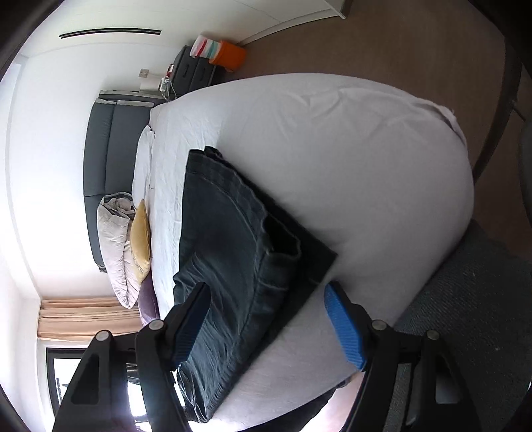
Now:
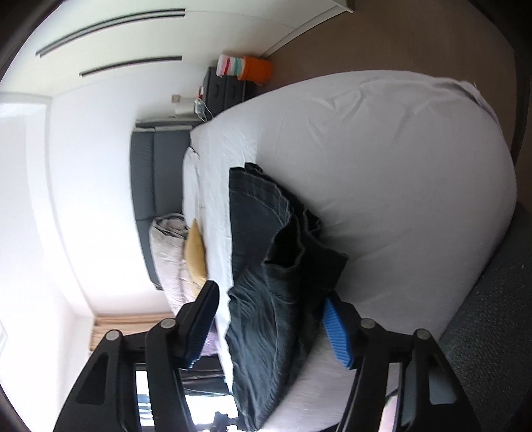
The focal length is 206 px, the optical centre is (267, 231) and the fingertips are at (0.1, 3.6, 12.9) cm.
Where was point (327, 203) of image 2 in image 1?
[288, 195]
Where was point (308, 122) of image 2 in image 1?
[278, 114]
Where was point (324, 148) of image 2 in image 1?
[290, 142]
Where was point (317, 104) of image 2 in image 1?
[291, 99]
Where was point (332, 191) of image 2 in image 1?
[293, 184]
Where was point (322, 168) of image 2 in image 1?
[286, 161]
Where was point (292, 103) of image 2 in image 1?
[264, 92]
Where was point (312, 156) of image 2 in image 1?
[277, 148]
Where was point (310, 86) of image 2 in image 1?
[287, 80]
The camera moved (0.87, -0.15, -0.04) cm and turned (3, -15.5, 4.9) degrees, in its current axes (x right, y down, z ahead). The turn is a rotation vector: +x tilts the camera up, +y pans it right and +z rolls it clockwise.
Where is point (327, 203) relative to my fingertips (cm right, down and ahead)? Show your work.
Match in image 1: (288, 195)
Lens distortion: too large to triangulate
Depth ≈ 14.3 cm
Right of the camera = (x - centre x) * depth / focal length = (327 - 267) * 14.3 / 206 = 4.2 cm
Down from the camera = (y - centre y) * depth / focal length = (203 - 231) * 14.3 / 206 = -1.9 cm
Offset = (right, down, depth) - fingertips = (4.2, -1.9, 14.3) - (0.1, 3.6, 12.9) = (4.1, -5.5, 1.4) cm
Would closing now pinch that exact spot? no
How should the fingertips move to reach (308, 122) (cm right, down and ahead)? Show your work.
Match in image 1: (278, 114)
Lens distortion: too large to triangulate
Depth ≈ 15.8 cm
Right of the camera ≈ 3.6 cm
Down from the camera ≈ -9.5 cm
Offset = (right, down, depth) - fingertips = (3.6, -9.5, 15.8) - (0.1, 3.6, 12.9) = (3.5, -13.1, 2.9) cm
Would closing now pinch that exact spot? no
